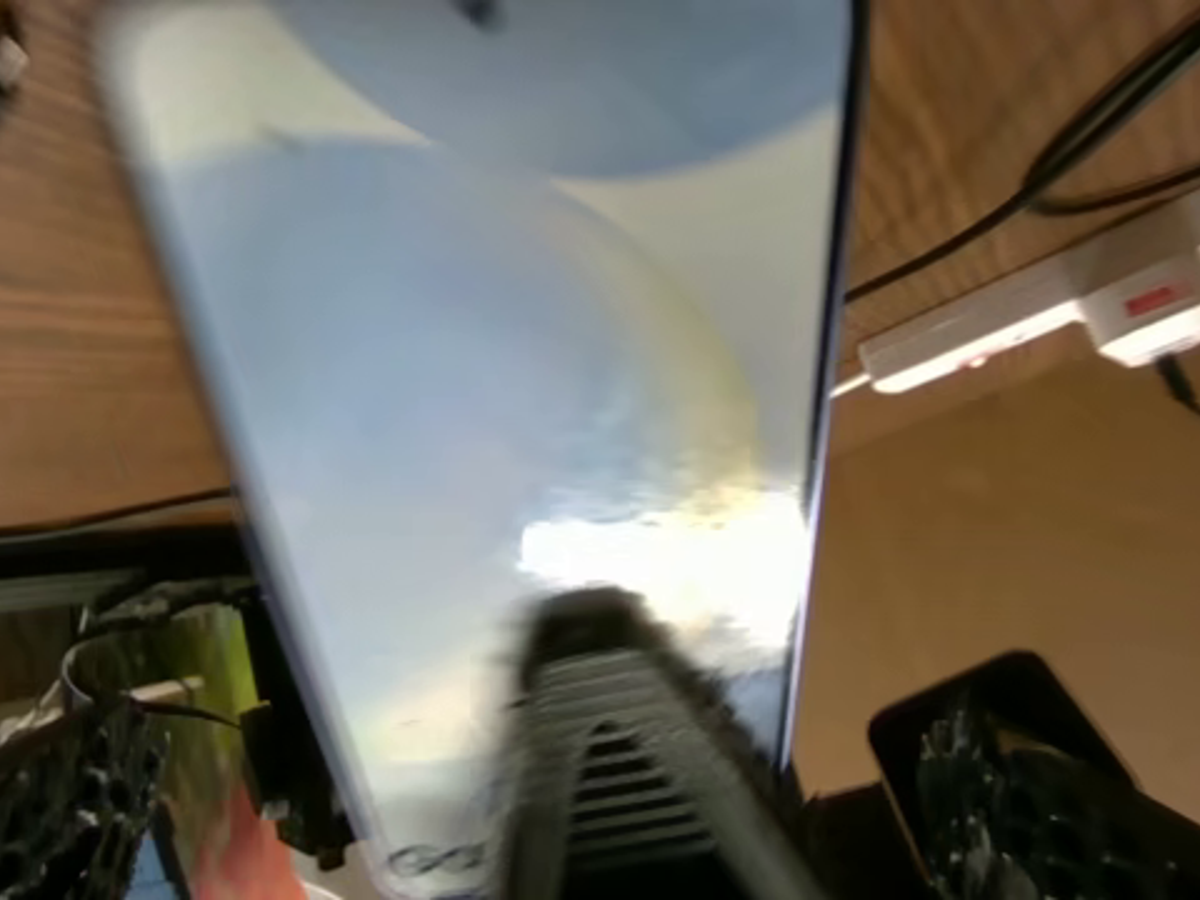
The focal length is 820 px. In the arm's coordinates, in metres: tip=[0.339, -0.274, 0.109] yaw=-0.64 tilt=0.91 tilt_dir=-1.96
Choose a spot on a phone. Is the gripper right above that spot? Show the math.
Phone: at (496, 198)
Spot straight below the gripper: (475, 499)
Offset right in the picture ≈ 0.011 m
Offset up in the picture ≈ 0.027 m
Picture right, in the arm's axes = (cos(yaw), sin(yaw)) = (cos(-0.64), sin(-0.64)) = (0.802, -0.597)
Picture up, in the arm's axes = (-sin(yaw), cos(yaw)) = (0.597, 0.802)
Move = offset right * picture right + offset up * picture up = 0.011 * (0.802, -0.597) + 0.027 * (0.597, 0.802) = (0.025, 0.015) m
Goal = tip + move = (0.339, -0.274) + (0.025, 0.015) = (0.364, -0.259) m
Length of the move = sqrt(0.025^2 + 0.015^2) = 0.029 m
Lined up (within 0.02 m)? 0.029 >= 0.02, so no
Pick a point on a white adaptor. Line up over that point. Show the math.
White adaptor: at (1136, 283)
Spot straight below the gripper: (475, 499)
Offset right in the picture ≈ 0.295 m
Offset up in the picture ≈ -0.222 m, after correcting for the viewing angle (in raw pixels, the point is above the landing spot)
Picture right, in the arm's axes = (cos(yaw), sin(yaw)) = (cos(-0.64), sin(-0.64)) = (0.802, -0.597)
Picture up, in the arm's axes = (-sin(yaw), cos(yaw)) = (0.597, 0.802)
Move = offset right * picture right + offset up * picture up = 0.295 * (0.802, -0.597) + (-0.222) * (0.597, 0.802) = (0.104, -0.354) m
Goal = tip + move = (0.339, -0.274) + (0.104, -0.354) = (0.443, -0.628) m
Length of the move = sqrt(0.104^2 + (-0.354)^2) = 0.369 m
Lined up already (within 0.02 m)? 0.369 >= 0.02, so no
